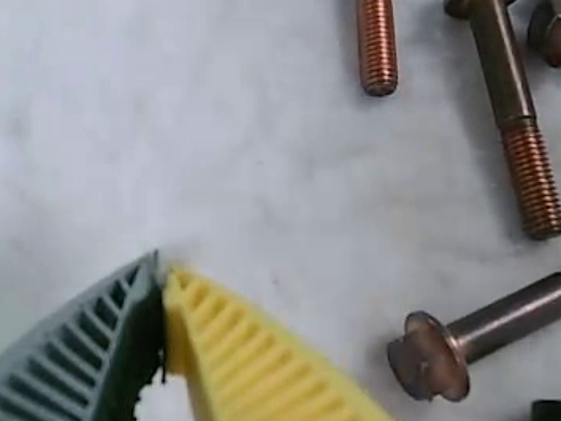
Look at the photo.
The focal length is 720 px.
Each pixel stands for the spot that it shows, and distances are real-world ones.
<question>how far is it pixel 241,109 to pixel 27,121
Roughly is fine.</question>
<answer>approx. 0.05 metres</answer>
<question>how far is it pixel 438,317 to pixel 471,27
Roughly is fine.</question>
<answer>approx. 0.07 metres</answer>
<question>how far is it pixel 544,280 to pixel 355,32
Roughly is fine.</question>
<answer>approx. 0.07 metres</answer>
<question>distance camera pixel 471,27
Roughly is fine.</question>
<answer>approx. 0.19 metres</answer>
<question>What's the camera depth reading for pixel 355,32? Roughly is fine.</question>
<answer>approx. 0.18 metres</answer>
<question>How far back from the lens is pixel 241,109? Roughly is fine.</question>
<answer>approx. 0.17 metres</answer>
<question>So how far away from us is pixel 27,121 in this picture? Roughly is fine.</question>
<answer>approx. 0.17 metres</answer>
